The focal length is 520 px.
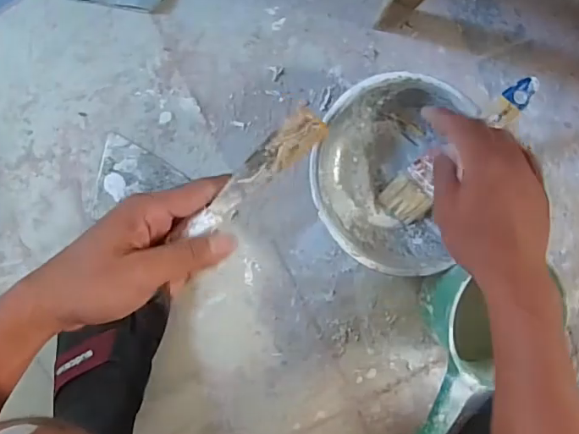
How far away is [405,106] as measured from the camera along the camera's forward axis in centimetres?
54.5

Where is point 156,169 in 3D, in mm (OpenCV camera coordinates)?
(-138, -51, 534)

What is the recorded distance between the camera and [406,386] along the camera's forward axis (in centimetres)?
58.7

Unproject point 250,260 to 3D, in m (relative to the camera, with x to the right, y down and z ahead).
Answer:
(-0.042, 0.046, 0.554)

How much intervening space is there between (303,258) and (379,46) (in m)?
0.25

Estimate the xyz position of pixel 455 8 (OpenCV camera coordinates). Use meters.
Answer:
(0.194, -0.250, 0.559)

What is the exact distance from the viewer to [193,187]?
1.094 ft

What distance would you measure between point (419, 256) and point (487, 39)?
0.28 m

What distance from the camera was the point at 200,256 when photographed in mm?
325

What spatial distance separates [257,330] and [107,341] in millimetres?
164

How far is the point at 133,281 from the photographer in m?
0.31

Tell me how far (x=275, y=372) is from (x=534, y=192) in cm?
35.2

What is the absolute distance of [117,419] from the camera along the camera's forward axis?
486mm

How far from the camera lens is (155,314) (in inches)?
20.64

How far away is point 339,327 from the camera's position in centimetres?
57.1

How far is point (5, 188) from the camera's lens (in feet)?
1.70
